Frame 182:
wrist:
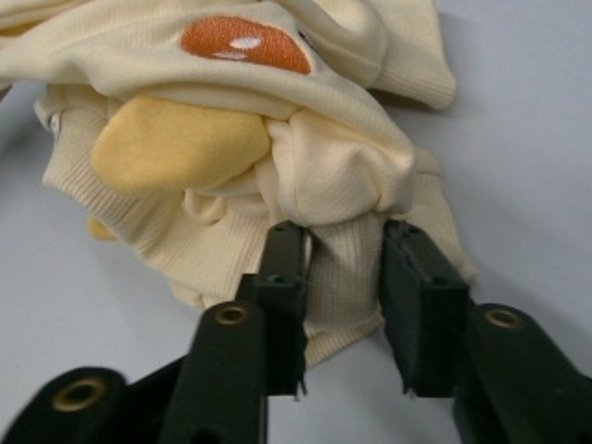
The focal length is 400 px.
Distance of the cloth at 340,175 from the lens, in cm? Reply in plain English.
The photo places the cloth at 340,175 at a depth of 8.5cm.
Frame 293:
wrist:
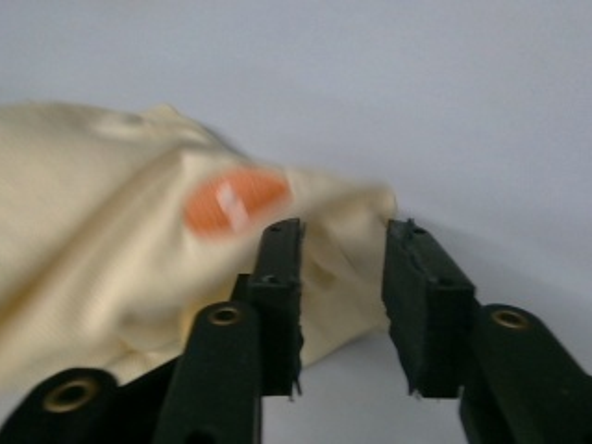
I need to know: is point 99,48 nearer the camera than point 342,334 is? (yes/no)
No.
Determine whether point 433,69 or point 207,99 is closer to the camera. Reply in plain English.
The nearer to the camera, of point 433,69 and point 207,99, is point 433,69.
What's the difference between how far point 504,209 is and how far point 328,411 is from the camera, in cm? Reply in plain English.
Point 504,209 is more remote from the camera than point 328,411 by 2.4cm.
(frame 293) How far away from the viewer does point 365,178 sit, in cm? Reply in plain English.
Point 365,178 appears at a camera distance of 20.8cm.
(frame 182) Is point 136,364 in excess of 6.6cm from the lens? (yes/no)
Yes.
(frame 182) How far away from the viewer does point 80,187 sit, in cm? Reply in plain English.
The camera is separated from point 80,187 by 10.4cm.
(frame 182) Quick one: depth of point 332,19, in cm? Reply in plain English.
The estimated depth of point 332,19 from the camera is 11.4cm.
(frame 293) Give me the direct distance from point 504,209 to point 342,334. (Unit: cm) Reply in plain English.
Point 342,334 lies at a distance from point 504,209 of about 9.4cm.
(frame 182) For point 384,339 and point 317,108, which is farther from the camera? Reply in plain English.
Of point 384,339 and point 317,108, the one sitting further away is point 384,339.
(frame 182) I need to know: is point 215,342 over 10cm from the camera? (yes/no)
No.
